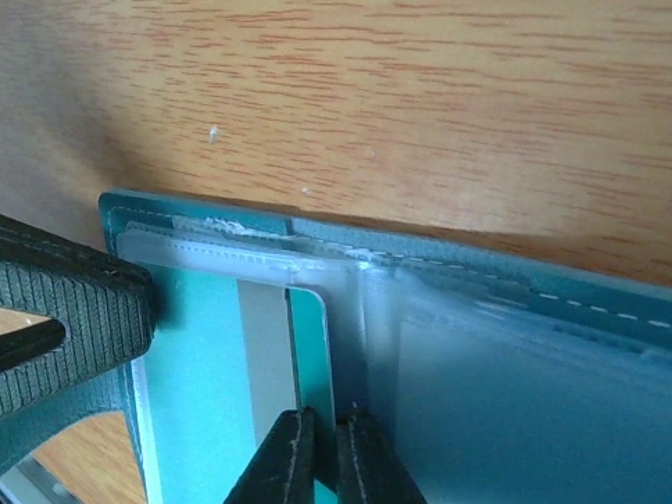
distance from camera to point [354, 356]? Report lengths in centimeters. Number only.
8.8
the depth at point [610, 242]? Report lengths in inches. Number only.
2.6
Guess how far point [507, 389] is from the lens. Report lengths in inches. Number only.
3.0
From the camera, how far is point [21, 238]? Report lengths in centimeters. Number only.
9.9
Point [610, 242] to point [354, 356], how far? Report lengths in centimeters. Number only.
4.1
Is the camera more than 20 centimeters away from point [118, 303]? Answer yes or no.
no
